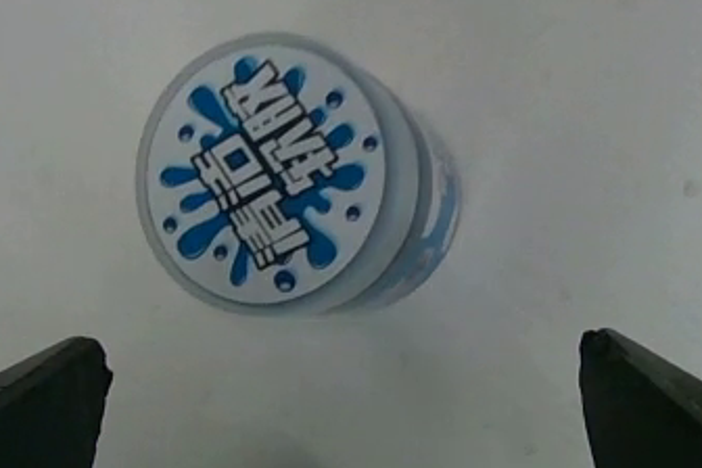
Before grasping the tub seen at <293, 176>, should you move the gripper right?
No
Forward gap along the gripper's axis between gripper tips and the tub seen at <293, 176> (cm)?
4.7cm
